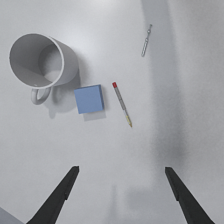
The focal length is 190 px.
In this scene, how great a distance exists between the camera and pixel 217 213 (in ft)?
1.56

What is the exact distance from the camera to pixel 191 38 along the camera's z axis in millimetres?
389

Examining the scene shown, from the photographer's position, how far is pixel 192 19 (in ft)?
1.25

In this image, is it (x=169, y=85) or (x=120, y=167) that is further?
(x=120, y=167)

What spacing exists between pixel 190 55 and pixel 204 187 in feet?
1.06

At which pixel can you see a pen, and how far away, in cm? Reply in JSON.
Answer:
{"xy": [122, 103], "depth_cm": 41.4}

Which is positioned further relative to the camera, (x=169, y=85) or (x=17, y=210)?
(x=17, y=210)

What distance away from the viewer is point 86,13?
0.39 meters

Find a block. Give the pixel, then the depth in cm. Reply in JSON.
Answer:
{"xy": [89, 99], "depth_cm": 37.3}

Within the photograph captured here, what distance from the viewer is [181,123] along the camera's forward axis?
42.7cm

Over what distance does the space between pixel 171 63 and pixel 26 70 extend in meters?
0.29

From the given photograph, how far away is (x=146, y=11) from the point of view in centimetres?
38.1

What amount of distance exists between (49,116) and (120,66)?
7.57 inches

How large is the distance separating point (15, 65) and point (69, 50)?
0.10 meters

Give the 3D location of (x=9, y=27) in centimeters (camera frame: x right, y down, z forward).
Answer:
(-20.6, -17.1, 39.5)

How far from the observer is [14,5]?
0.39 metres

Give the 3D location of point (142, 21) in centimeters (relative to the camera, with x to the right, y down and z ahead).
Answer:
(6.2, -18.6, 38.5)

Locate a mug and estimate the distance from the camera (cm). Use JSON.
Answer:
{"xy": [41, 63], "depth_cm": 40.4}

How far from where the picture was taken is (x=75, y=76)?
1.352ft
